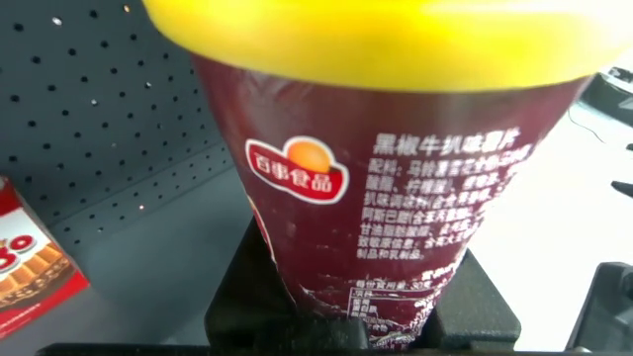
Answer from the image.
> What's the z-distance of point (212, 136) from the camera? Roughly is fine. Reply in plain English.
The photo places point (212, 136) at a depth of 16 inches.
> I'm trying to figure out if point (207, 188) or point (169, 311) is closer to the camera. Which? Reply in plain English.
For point (207, 188) versus point (169, 311), closer to the camera is point (169, 311).
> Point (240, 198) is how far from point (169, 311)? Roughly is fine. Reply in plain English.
Taking depth into account, point (169, 311) and point (240, 198) are 6 inches apart.
